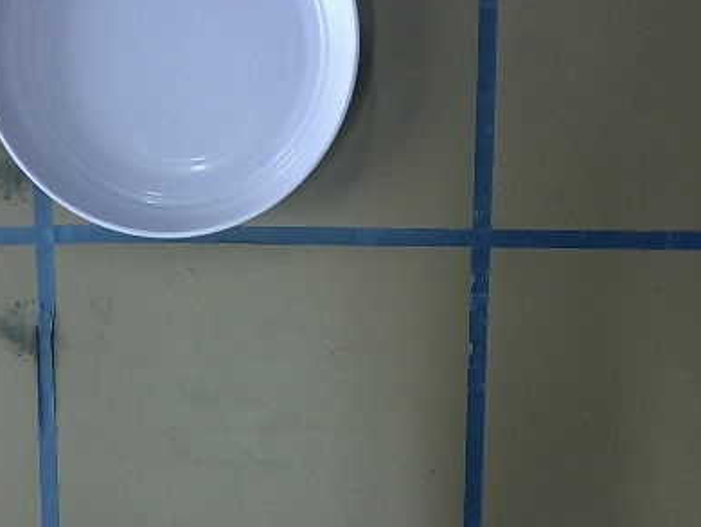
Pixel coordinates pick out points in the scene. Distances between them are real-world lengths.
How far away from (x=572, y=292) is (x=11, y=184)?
0.313m

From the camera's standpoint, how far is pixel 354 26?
1.372 ft

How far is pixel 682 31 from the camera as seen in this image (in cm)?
43.3

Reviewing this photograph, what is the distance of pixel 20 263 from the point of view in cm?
46.3

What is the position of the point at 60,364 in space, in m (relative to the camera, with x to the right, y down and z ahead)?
(-0.164, 0.057, 0.467)

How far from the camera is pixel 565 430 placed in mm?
454

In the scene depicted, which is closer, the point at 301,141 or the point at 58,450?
the point at 301,141

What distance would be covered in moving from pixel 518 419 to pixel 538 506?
0.050 metres

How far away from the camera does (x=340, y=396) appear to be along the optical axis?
18.09 inches

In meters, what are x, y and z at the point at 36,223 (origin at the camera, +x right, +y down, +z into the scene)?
(-0.174, -0.022, 0.461)

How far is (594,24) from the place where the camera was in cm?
43.5

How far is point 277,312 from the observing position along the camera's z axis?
0.458 meters

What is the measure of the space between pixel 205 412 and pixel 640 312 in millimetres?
244

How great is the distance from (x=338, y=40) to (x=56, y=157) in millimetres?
162

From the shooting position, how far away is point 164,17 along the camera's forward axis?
44.4 centimetres

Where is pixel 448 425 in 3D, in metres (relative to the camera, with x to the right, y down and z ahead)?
(0.054, 0.089, 0.458)

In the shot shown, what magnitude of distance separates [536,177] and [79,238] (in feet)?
0.824

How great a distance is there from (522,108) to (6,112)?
10.64 inches

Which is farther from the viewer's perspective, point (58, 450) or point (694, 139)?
point (58, 450)

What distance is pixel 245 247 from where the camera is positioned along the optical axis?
455 millimetres
